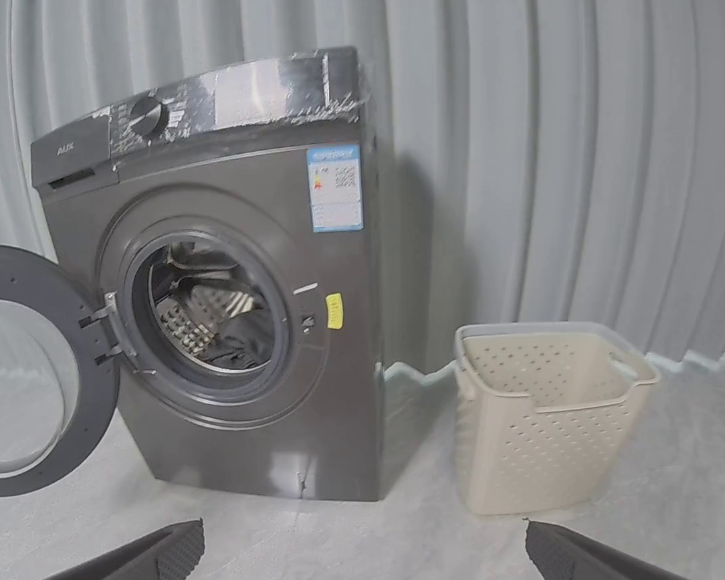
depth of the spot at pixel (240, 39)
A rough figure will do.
It's 88cm away.
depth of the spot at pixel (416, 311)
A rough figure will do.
It's 108cm away.
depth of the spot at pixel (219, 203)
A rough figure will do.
It's 49cm away.
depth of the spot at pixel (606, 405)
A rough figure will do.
It's 52cm away.
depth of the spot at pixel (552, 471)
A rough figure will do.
It's 58cm away.
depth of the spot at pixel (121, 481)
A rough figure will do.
It's 74cm away.
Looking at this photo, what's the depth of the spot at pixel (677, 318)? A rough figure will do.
I'd say 103cm.
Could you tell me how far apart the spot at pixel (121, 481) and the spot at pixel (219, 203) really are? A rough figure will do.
Around 83cm, point to point.
